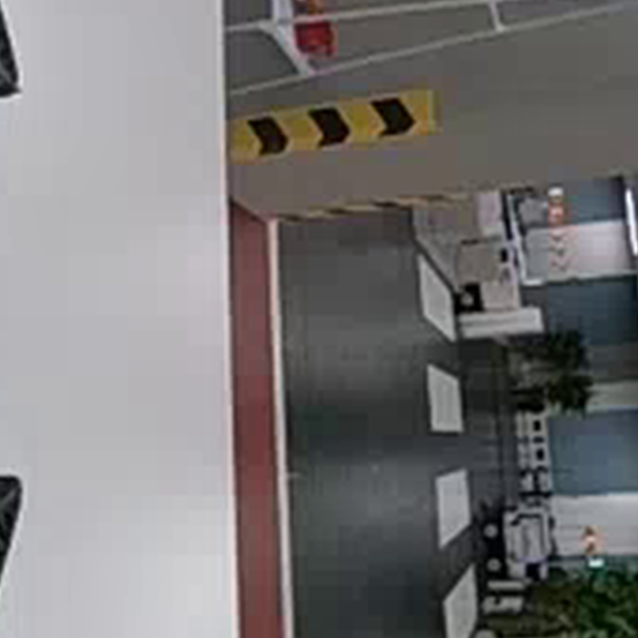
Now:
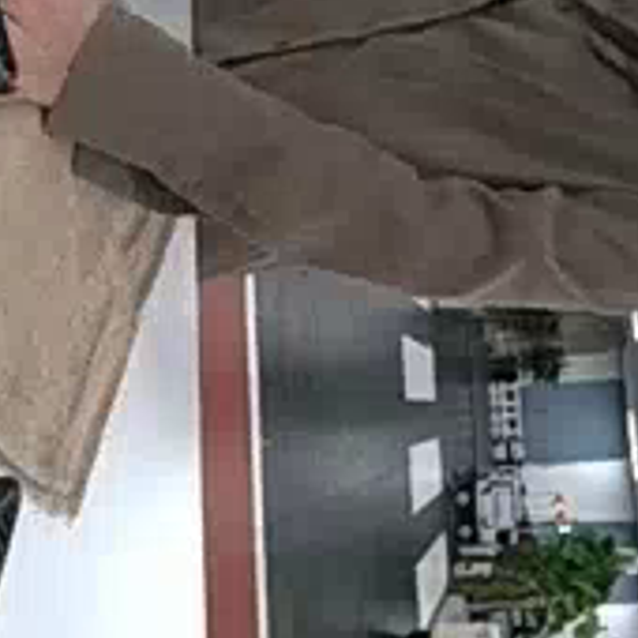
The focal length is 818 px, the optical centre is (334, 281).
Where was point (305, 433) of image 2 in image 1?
[332, 465]
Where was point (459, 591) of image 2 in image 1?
[489, 626]
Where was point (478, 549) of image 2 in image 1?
[508, 583]
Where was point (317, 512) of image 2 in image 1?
[344, 545]
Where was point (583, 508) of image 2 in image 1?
[614, 541]
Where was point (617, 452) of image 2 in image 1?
out of view
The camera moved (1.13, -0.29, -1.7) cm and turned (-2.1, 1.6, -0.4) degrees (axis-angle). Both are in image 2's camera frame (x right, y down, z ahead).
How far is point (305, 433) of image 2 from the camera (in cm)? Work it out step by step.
In image 1: (332, 465)
Lens distortion: small
With the camera's turn undone = (332, 465) rotated by (2.1, -1.6, 0.4) degrees = (308, 434)
Disparity in x = 308 - 305 = 3 px, too small to triangulate
Depth by eye ≈ 389.4 cm
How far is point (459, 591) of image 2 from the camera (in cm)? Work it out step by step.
In image 1: (489, 626)
Lens distortion: small
With the camera's turn undone = (489, 626) rotated by (2.1, -1.6, 0.4) degrees = (461, 591)
Disparity in x = 461 - 459 = 2 px, too small to triangulate
Depth by eye ≈ 819.6 cm
